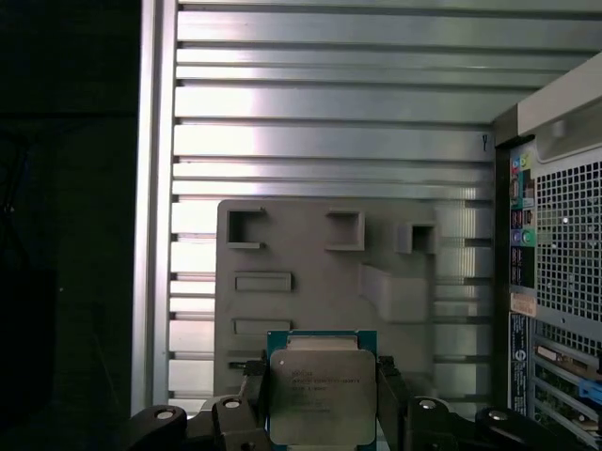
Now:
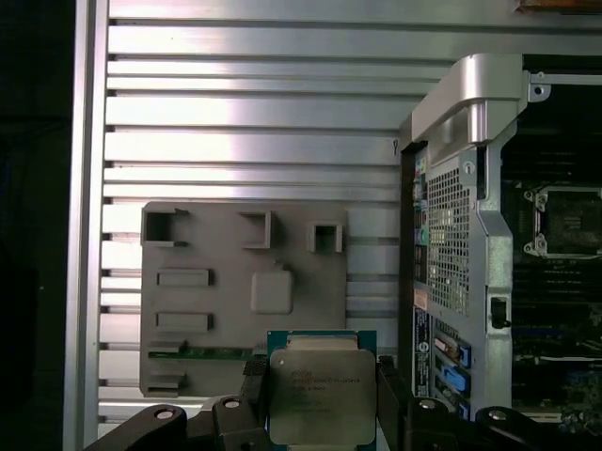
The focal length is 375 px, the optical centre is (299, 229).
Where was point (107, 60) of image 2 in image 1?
[176, 48]
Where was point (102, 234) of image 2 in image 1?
[171, 234]
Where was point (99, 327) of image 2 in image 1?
[168, 335]
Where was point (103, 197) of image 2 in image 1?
[172, 195]
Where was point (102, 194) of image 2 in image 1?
[170, 192]
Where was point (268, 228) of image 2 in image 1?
[362, 229]
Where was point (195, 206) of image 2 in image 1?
[273, 204]
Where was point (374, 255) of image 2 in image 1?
[463, 257]
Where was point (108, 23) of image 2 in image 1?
[177, 9]
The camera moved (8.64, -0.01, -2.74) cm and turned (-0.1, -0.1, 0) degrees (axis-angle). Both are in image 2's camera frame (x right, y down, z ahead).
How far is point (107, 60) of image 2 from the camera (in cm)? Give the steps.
Same point in image 1: (176, 48)
Lens distortion: small
Without the rotation = (176, 48) rotated by (0.1, 0.1, 0) degrees = (177, 47)
Shift in x = 177 - 107 = 70 px
Pixels from centre = 177 - 299 = -122 px
Depth = (focal length * move right - pixels from centre * move ahead) / shift = (375 * 8.64 - (-122) * (-2.74)) / 70 = (3240 - 334.28) / 70 = 2905.72 / 70 = 41.5 cm
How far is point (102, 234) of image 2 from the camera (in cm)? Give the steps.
Same point in image 1: (171, 234)
Lens distortion: small
Without the rotation = (171, 234) rotated by (0.1, 0.1, 0) degrees = (172, 233)
Shift in x = 172 - 102 = 70 px
Pixels from centre = 172 - 299 = -127 px
Depth = (focal length * move right - pixels from centre * move ahead) / shift = (375 * 8.64 - (-127) * (-2.74)) / 70 = (3240 - 347.98) / 70 = 2892.02 / 70 = 41.3 cm
